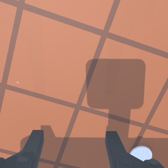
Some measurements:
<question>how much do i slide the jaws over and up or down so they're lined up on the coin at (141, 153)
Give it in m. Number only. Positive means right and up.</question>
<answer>[+0.05, -0.03]</answer>
